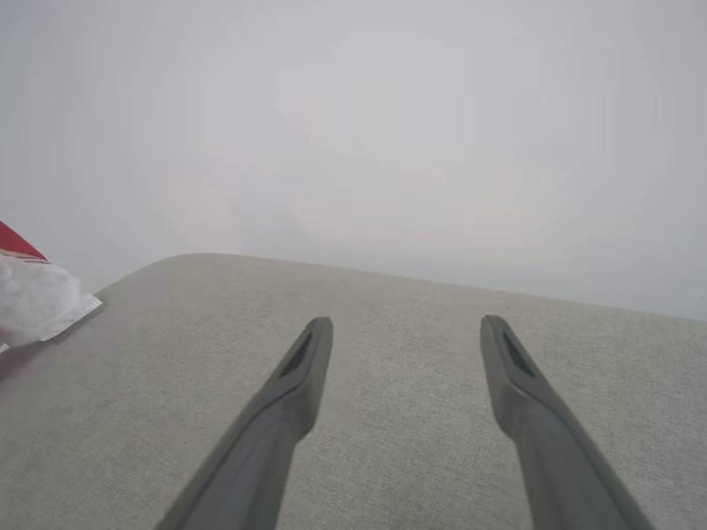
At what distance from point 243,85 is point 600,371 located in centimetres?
59.9

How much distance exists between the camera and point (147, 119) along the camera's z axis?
72.6 cm

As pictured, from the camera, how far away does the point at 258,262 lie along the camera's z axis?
546 mm

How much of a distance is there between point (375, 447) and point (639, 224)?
40.9 centimetres

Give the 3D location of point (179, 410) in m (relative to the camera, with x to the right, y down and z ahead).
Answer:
(-0.142, 0.120, 0.317)

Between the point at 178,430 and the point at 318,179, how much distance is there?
0.417 meters

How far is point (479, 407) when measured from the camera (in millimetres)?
253

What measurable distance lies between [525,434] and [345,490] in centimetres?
19.4

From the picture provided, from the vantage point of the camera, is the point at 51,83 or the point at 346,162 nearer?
the point at 346,162

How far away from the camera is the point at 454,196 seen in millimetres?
508

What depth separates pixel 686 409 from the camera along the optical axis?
0.717 ft

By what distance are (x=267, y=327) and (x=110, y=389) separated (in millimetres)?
148

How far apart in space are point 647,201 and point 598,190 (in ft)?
0.183

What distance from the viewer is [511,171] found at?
1.479 ft

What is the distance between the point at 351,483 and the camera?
23.1cm

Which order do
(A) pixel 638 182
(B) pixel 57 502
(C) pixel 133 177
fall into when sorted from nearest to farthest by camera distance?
(B) pixel 57 502, (A) pixel 638 182, (C) pixel 133 177

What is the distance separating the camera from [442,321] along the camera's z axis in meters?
0.345

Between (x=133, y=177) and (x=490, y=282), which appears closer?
(x=490, y=282)

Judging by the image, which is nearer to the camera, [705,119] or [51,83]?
[705,119]

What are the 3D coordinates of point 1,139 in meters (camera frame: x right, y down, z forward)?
(-0.851, -0.305, 0.946)

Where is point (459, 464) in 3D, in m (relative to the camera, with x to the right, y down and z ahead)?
(0.066, 0.126, 0.223)

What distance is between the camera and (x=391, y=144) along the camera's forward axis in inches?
20.16

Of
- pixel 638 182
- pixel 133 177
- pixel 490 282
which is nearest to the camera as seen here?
pixel 638 182
